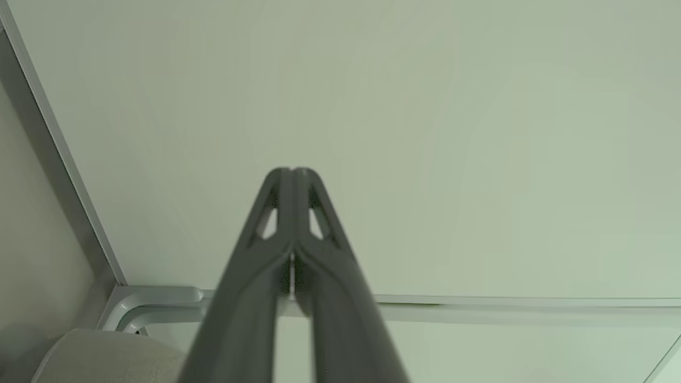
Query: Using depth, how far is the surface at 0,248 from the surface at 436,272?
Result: 72.3 cm
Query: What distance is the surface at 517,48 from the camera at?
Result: 56.7 cm
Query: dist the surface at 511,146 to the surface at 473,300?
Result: 34.4 cm
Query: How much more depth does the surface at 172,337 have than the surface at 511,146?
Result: 29.0 cm
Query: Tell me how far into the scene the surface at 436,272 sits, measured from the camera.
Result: 83.2 cm
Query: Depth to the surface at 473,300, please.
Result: 87.6 cm
